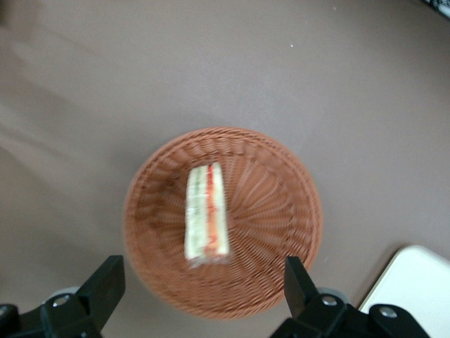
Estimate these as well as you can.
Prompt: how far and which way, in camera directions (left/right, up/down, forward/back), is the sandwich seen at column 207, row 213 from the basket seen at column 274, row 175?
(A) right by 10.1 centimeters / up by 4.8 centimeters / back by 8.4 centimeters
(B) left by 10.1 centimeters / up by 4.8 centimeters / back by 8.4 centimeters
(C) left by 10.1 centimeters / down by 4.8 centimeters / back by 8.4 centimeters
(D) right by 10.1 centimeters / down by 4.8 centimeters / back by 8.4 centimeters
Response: (C) left by 10.1 centimeters / down by 4.8 centimeters / back by 8.4 centimeters

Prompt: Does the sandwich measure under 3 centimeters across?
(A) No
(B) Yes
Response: (A) No

